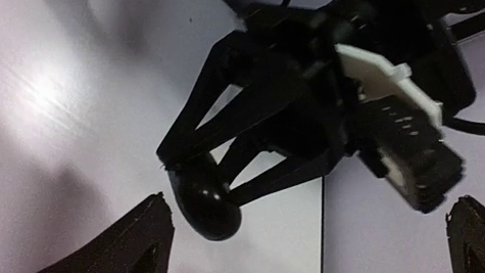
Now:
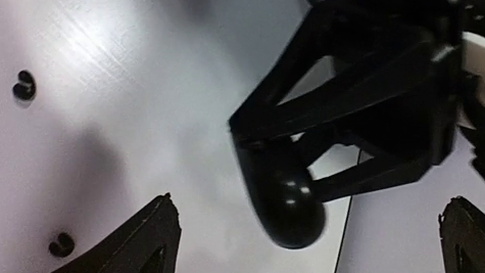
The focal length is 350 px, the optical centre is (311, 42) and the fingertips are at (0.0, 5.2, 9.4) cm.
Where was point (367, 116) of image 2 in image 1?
[277, 126]
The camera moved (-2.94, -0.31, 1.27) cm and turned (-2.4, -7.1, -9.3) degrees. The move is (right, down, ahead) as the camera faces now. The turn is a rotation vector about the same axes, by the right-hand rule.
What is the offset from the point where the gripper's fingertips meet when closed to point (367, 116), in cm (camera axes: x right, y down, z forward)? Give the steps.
Same point in image 1: (277, 126)
Lens distortion: small
Without the rotation = (277, 126) rotated by (2.4, 7.1, 9.3) degrees = (309, 107)
Disparity in x = 309 - 367 = -58 px
Pixels from centre = 309 - 311 = -2 px
Depth = (focal length × move right - pixels from centre × move ahead) / disparity = (350 × (-2.94) - (-2) × 1.27) / (-58) = (-1029 - (-2.54)) / (-58) = -1026.46 / (-58) = 17.7 cm
Right of the camera = (x - centre x) × depth / focal length = (367 - 311) × 17.7 / 350 = 2.8 cm
Down from the camera = (y - centre y) × depth / focal length = (116 - 42) × 17.7 / 350 = 3.7 cm
Offset = (right, down, depth) - fingertips = (2.8, 3.7, 17.7) - (0.0, 5.2, 9.4) = (2.8, -1.5, 8.3) cm
Between the fingers? no
